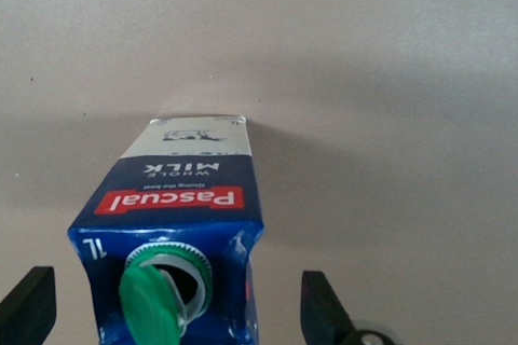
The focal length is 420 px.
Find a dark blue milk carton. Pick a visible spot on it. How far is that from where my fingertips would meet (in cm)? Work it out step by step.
Where the fingertips would meet: at (178, 293), depth: about 16.4 cm
Dark blue milk carton: at (169, 228), depth: about 14.5 cm
Forward = object depth - fingertip depth = 14.5 - 16.4 = -1.9 cm
Right of the fingertips: about -0.2 cm
Down from the fingertips: about -3.0 cm
Straight-line distance = sqrt(forward^2 + right^2 + down^2) = sqrt((-1.9)^2 + (-0.2)^2 + (-3.0)^2) = 3.6 cm
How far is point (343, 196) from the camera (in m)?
0.344
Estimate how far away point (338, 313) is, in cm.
12.0
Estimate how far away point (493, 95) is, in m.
0.320
